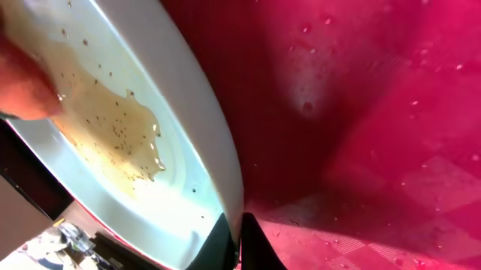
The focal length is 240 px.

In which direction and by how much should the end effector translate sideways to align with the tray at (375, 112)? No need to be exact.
Right: 28 millimetres
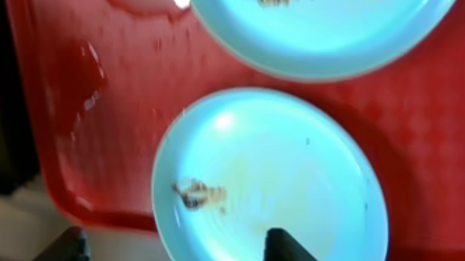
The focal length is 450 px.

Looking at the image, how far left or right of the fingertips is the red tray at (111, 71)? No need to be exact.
Left: 62 millimetres
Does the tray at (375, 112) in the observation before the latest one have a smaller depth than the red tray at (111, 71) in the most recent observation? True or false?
True
